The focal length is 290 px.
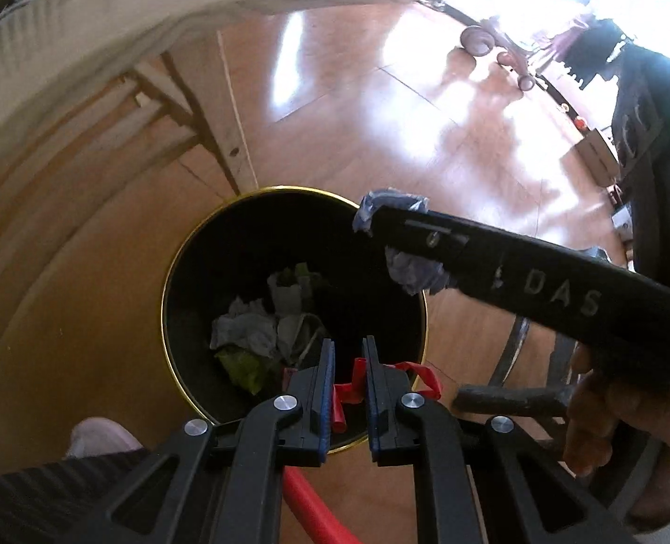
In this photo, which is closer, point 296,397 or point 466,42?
point 296,397

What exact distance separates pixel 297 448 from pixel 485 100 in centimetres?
164.4

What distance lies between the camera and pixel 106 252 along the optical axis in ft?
1.370

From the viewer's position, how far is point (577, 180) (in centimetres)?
134.2

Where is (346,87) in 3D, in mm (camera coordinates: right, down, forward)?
(33, -595, 798)

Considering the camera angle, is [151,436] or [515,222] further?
[515,222]

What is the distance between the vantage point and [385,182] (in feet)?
2.271

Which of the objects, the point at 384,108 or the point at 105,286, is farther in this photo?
the point at 384,108

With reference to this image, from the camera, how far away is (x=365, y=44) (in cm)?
97.6

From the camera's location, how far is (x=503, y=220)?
2.686 feet

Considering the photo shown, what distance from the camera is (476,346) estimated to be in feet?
2.094

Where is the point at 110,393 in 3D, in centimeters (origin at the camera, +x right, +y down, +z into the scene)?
(-38.6, 20.4, 35.0)

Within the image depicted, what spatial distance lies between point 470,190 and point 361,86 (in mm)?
499

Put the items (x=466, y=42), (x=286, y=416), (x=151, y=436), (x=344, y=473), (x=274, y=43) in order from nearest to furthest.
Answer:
(x=286, y=416)
(x=151, y=436)
(x=344, y=473)
(x=274, y=43)
(x=466, y=42)

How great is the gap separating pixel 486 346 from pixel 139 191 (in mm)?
872

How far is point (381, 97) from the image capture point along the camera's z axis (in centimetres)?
83.4

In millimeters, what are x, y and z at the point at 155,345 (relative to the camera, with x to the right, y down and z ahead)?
(-304, 122, 410)

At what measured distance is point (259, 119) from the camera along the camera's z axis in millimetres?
643

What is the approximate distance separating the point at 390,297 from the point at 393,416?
281mm

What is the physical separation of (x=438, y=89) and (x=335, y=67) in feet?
1.577

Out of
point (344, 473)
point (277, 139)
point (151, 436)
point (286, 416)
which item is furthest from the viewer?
point (277, 139)

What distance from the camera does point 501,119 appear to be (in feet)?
3.770

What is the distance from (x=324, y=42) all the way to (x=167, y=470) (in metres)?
1.272
